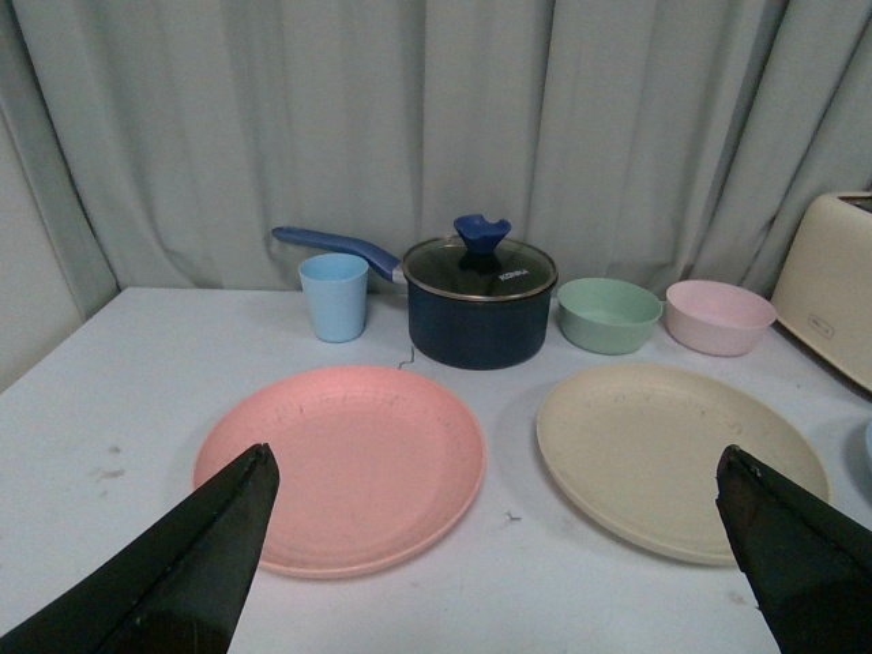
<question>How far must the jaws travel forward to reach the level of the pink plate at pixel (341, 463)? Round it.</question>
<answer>Looks like 0.26 metres.</answer>
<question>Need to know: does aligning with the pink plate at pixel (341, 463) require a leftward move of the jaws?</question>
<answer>Yes</answer>
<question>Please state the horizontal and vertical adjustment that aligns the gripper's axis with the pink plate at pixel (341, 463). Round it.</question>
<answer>Go 0.09 metres to the left and 0.25 metres down.</answer>
